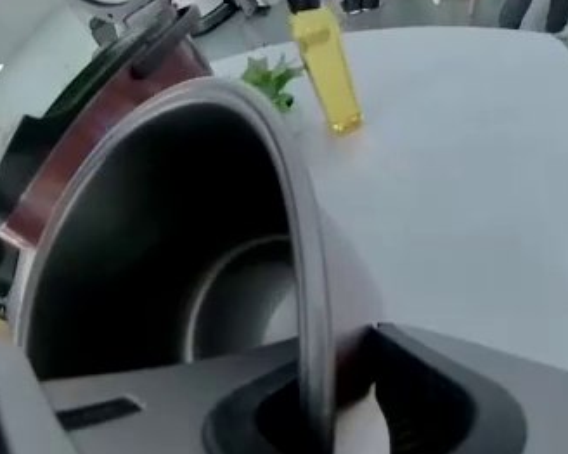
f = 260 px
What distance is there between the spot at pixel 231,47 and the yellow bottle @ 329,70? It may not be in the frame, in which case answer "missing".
The real-world distance between the spot at pixel 231,47 and the yellow bottle @ 329,70 is approximately 123.8 inches.

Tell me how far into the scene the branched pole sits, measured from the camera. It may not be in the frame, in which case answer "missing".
missing

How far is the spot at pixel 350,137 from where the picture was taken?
The photo places the spot at pixel 350,137 at a depth of 12.0 inches.

